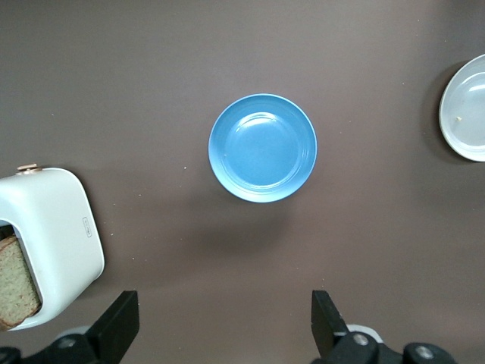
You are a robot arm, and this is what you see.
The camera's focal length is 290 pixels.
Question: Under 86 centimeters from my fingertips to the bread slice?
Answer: Yep.

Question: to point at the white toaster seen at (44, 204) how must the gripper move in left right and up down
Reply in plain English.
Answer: Go 29.2 centimeters left and 0.9 centimeters up.

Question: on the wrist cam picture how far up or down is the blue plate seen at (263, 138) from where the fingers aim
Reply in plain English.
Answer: About 11.5 centimeters up.

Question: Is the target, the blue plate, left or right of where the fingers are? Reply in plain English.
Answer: right

